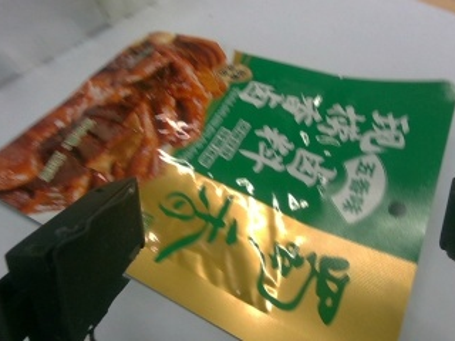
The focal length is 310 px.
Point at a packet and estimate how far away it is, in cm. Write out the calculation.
Pixel: (280, 154)
Opposite edges: (2, 150), (425, 224)
Apparent span = √((425 − 2)² + (224 − 150)²) = 429 px
Physical span ≈ 23.3 cm
Distance = focal length × physical span / apparent span = 310 × 23.3 / 429 = 16.8 cm
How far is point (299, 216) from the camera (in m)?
0.153
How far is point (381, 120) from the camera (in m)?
0.175
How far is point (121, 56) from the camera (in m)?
0.227
